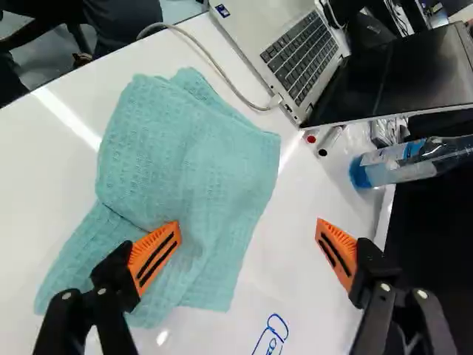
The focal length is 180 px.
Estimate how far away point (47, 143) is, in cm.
14.0
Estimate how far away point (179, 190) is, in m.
0.16
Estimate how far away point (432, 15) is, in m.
2.22
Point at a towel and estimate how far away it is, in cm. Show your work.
Position in the image: (192, 156)
Edges: (95, 182), (247, 246)
Apparent span = √((247 - 95)² + (246 - 182)²) = 165 px
Physical span ≈ 15.6 cm
Depth = focal length × physical span / apparent span = 180 × 15.6 / 165 = 17.0 cm
